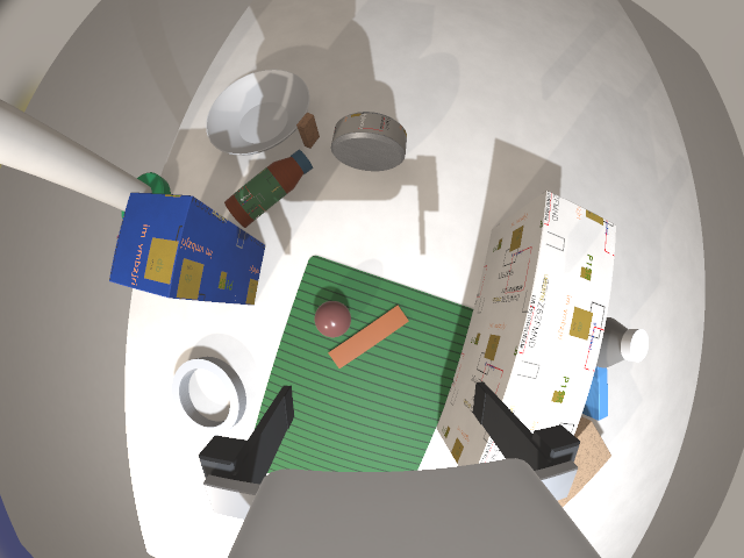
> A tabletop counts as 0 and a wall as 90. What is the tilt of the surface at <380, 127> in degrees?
17
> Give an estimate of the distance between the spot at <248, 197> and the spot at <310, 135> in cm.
11.2
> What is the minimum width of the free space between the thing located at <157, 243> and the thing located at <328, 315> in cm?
8.1
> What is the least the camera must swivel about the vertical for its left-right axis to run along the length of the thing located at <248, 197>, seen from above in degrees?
39
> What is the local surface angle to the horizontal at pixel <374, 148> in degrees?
90
